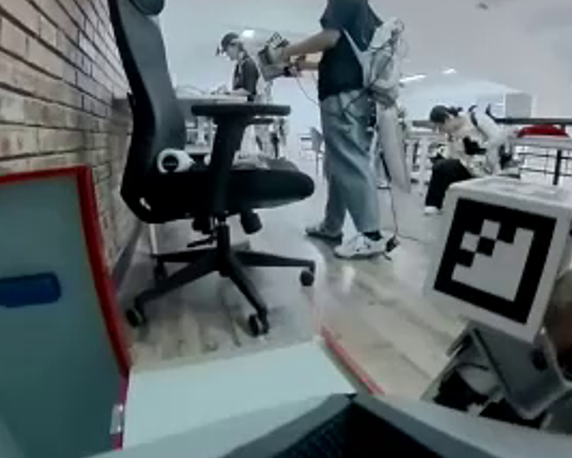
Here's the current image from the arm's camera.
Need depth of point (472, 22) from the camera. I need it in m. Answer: About 3.885 m
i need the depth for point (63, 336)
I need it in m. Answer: About 0.299 m
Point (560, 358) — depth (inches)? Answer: About 4.9 in
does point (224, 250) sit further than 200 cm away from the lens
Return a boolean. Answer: False
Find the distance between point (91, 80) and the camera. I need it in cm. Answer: About 98.5 cm
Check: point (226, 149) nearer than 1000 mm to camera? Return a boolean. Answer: True
